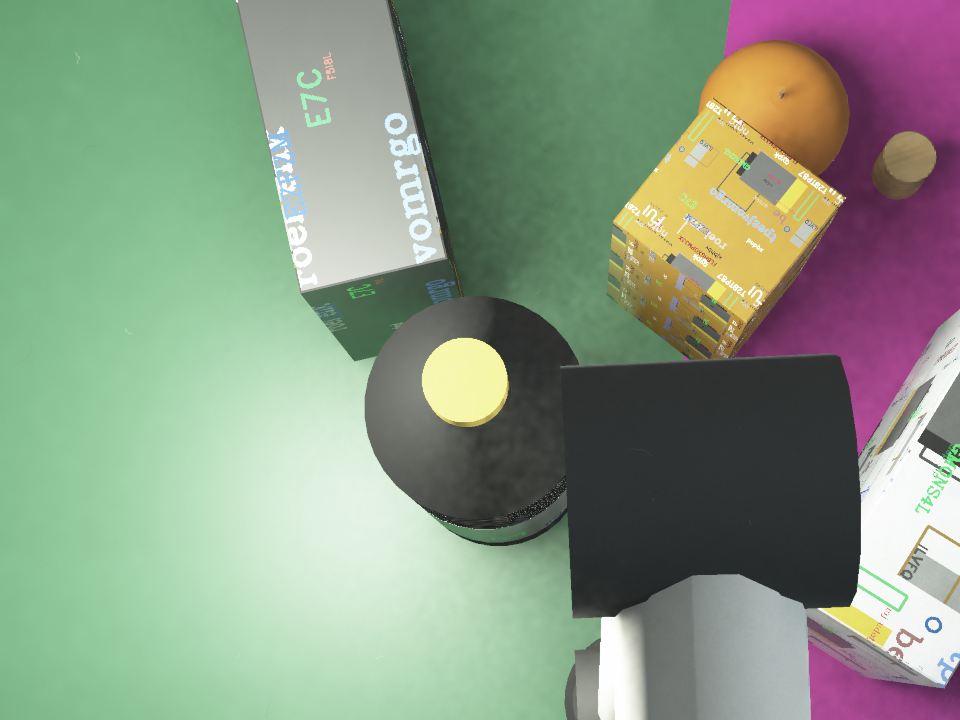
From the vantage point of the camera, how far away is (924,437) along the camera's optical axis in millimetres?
769

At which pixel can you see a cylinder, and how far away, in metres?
[903,165], 0.959 metres

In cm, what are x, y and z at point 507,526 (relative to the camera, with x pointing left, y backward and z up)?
(-1.2, -82.7, -7.1)

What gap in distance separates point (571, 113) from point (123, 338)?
262 millimetres

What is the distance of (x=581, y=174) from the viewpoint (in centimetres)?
100.7

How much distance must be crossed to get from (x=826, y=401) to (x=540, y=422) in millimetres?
346

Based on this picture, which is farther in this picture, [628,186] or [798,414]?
[628,186]

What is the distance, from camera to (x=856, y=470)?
14.83 inches

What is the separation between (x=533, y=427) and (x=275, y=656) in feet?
1.022

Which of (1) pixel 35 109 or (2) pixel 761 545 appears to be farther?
(1) pixel 35 109

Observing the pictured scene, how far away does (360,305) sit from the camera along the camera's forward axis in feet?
2.806

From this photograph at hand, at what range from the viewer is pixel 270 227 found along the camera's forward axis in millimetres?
1011

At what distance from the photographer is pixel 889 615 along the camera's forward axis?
29.93 inches

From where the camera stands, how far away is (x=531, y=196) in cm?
100.7

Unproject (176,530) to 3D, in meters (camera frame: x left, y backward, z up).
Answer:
(0.156, -0.991, -0.087)

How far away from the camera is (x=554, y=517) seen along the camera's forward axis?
92.3cm

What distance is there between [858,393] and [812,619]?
19.0 cm

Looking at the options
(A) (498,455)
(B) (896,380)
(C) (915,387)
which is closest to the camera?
(A) (498,455)
